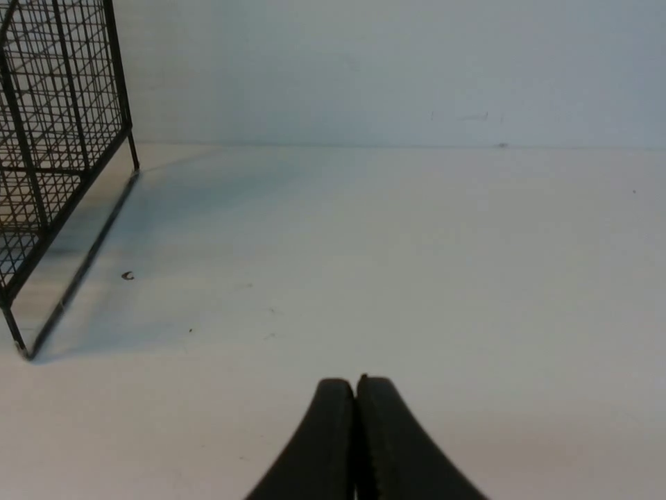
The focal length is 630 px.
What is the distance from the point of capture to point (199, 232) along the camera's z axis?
0.469 metres

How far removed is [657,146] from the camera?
0.612 meters

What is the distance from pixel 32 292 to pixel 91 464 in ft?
0.493

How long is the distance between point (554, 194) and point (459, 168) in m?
0.087

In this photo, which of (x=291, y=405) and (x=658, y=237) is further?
(x=658, y=237)

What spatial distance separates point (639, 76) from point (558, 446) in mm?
565

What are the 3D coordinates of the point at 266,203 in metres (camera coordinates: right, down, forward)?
(-0.054, -0.038, 0.511)

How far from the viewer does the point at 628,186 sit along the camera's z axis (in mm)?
545

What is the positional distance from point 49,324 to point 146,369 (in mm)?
74

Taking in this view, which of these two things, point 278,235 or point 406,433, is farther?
point 278,235

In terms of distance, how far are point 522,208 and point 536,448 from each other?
41.8 cm

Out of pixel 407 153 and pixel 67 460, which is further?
pixel 407 153

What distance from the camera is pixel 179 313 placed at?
0.386m

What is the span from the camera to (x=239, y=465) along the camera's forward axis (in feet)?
0.958

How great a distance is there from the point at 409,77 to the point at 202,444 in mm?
395

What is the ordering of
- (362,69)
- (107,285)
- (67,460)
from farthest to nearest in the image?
(362,69)
(107,285)
(67,460)

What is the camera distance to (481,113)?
59.6cm

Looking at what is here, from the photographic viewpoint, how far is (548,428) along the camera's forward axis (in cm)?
10.5

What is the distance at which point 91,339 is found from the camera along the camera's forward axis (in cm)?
36.1

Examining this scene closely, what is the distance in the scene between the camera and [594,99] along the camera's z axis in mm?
585

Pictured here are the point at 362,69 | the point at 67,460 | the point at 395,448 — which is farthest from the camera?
the point at 362,69

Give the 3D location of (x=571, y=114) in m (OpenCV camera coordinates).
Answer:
(0.223, -0.127, 0.594)

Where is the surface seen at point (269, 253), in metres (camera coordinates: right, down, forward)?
(-0.045, 0.003, 0.447)
